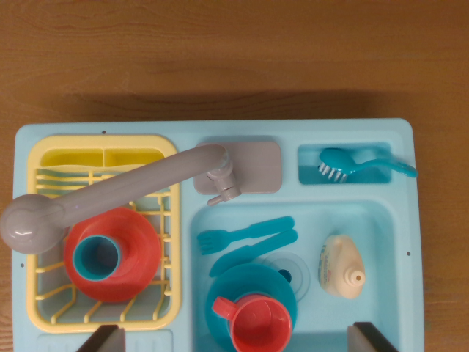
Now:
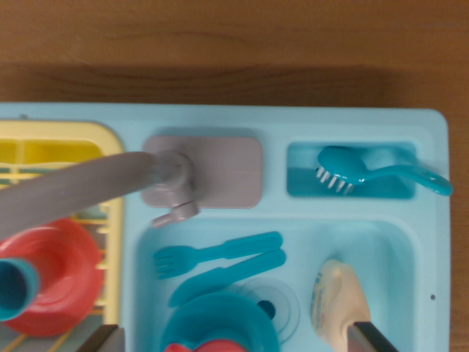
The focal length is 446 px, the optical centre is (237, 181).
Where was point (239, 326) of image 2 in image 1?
[265, 289]
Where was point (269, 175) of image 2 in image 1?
[286, 169]
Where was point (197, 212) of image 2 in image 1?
[240, 193]
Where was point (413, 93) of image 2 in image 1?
[387, 107]
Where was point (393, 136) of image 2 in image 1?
[373, 138]
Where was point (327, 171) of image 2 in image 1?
[327, 166]
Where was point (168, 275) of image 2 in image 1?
[207, 252]
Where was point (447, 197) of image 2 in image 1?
[414, 179]
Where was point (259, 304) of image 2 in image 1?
[279, 272]
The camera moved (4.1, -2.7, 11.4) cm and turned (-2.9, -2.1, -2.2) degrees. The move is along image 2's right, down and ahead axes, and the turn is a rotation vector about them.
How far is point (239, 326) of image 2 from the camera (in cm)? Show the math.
Match in image 1: (265, 289)
Lens distortion: small
Corrected for the turn = (265, 289) rotated by (2.9, 2.1, 2.2) degrees = (277, 267)
Shift in y = 267 - 326 = -59 px
Pixels from centre = 267 - 181 = 86 px
Depth = (focal length * move down - pixels from centre * move ahead) / shift = (446 * (-2.7) - 86 * 11.4) / (-59) = (-1204.2 - 980.4) / (-59) = -2184.6 / (-59) = 37.0 cm
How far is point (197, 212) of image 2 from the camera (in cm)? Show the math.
Match in image 1: (240, 193)
Lens distortion: small
Corrected for the turn = (240, 193) rotated by (2.9, 2.1, 2.2) degrees = (256, 171)
Shift in x = 256 - 197 = 59 px
Pixels from centre = 256 - 237 = 19 px
Depth = (focal length * move right - pixels from centre * move ahead) / shift = (446 * 4.1 - 19 * 11.4) / 59 = (1828.6 - 216.6) / 59 = 1612 / 59 = 27.3 cm
